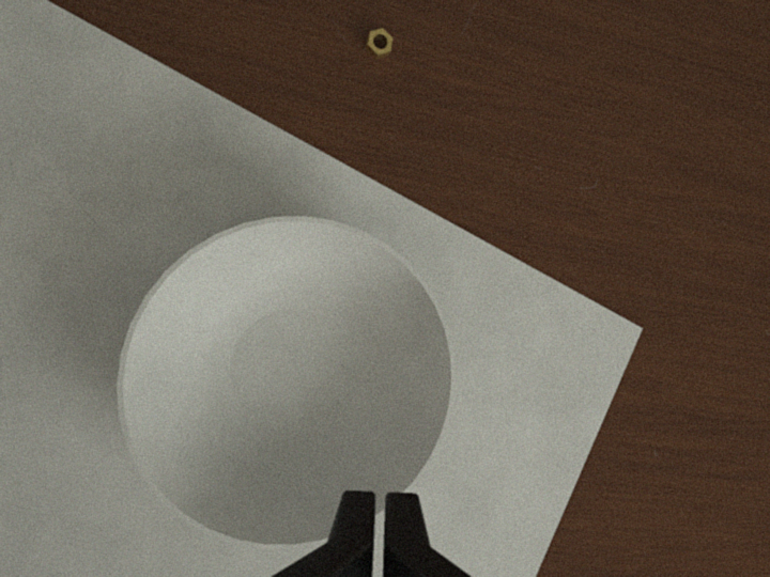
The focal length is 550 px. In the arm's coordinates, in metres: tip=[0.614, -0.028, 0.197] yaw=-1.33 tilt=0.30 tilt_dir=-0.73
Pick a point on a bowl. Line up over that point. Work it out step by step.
Bowl: pixel (285, 379)
Going straight down, the gripper lands at: (303, 379)
Error right in the image ≈ -0.012 m
Error up in the image ≈ 0.001 m
Image right, in the arm's axes = (cos(yaw), sin(yaw)) = (cos(-1.33), sin(-1.33)) = (0.238, -0.971)
Image up, in the arm's axes = (-sin(yaw), cos(yaw)) = (0.971, 0.238)
Move = error right × image right + error up × image up = -0.012 × (0.238, -0.971) + 0.001 × (0.971, 0.238) = (-0.002, 0.012) m
New position = tip + move = (0.614, -0.028) + (-0.002, 0.012) = (0.612, -0.016) m
Distance to move = √((-0.002)² + 0.012²) = 0.012 m
Lined up already (within 0.02 m)? 0.012 < 0.02, so yes
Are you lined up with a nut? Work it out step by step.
Nut: pixel (384, 39)
Going straight down, the gripper lands at: (303, 379)
Error right in the image ≈ 0.047 m
Error up in the image ≈ 0.237 m
Image right, in the arm's axes = (cos(yaw), sin(yaw)) = (cos(-1.33), sin(-1.33)) = (0.238, -0.971)
Image up, in the arm's axes = (-sin(yaw), cos(yaw)) = (0.971, 0.238)
Move = error right × image right + error up × image up = 0.047 × (0.238, -0.971) + 0.237 × (0.971, 0.238) = (0.241, 0.011) m
New position = tip + move = (0.614, -0.028) + (0.241, 0.011) = (0.855, -0.017) m
Distance to move = √(0.241² + 0.011²) = 0.241 m
Lined up (within 0.02 m)? 0.241 ≥ 0.02, so no
